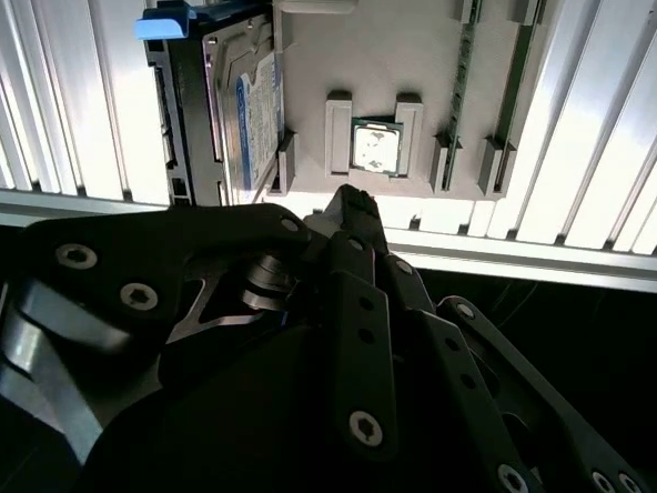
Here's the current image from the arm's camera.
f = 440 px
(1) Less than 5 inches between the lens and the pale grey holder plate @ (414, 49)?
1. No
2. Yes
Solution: 1
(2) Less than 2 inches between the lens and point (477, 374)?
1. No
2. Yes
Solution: 1
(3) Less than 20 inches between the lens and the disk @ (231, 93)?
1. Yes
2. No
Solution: 1
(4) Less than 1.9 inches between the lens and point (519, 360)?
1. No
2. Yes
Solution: 1
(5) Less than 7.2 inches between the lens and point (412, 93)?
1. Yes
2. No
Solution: 2
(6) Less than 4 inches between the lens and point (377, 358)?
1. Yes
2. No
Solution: 1
